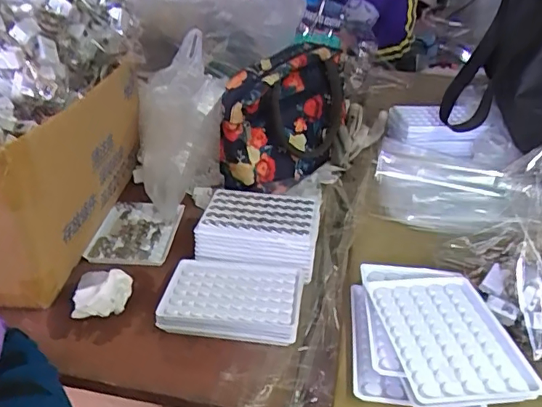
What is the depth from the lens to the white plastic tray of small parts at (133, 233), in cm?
63.5
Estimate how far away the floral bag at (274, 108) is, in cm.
70.6
